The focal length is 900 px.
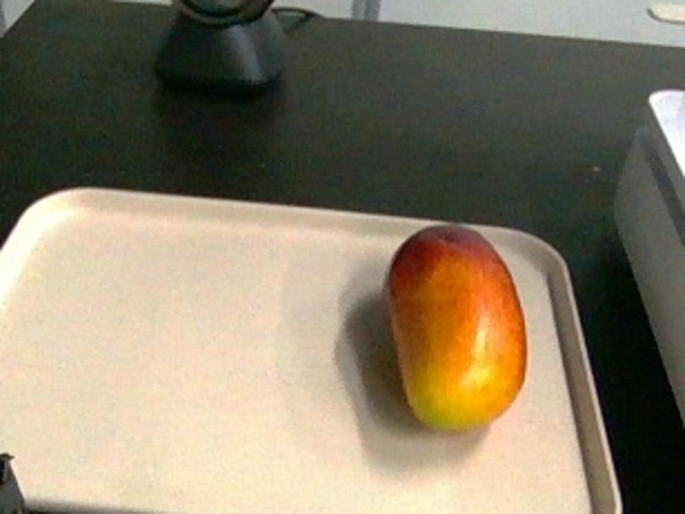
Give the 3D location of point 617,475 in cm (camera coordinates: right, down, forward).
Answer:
(11.8, 9.4, 39.0)

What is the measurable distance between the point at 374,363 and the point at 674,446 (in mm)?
140

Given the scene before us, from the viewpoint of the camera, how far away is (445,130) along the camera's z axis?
636mm

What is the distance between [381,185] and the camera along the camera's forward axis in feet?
1.873

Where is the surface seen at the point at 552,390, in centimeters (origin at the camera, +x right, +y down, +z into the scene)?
(9.9, 6.3, 42.7)

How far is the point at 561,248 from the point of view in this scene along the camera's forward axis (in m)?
0.523

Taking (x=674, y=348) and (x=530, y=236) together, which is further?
(x=530, y=236)

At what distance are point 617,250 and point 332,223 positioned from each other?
16.5cm

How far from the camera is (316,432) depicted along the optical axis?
1.299 ft

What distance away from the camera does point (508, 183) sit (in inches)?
22.84

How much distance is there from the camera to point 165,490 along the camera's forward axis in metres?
0.365

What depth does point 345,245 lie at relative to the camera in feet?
1.678

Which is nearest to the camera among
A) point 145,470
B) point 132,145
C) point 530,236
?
point 145,470

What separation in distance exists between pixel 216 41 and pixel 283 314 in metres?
0.270

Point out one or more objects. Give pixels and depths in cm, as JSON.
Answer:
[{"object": "mango", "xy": [454, 325], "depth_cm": 38.4}]

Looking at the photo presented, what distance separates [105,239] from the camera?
1.643ft

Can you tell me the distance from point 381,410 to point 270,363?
0.059 metres

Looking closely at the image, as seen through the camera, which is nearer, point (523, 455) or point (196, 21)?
point (523, 455)
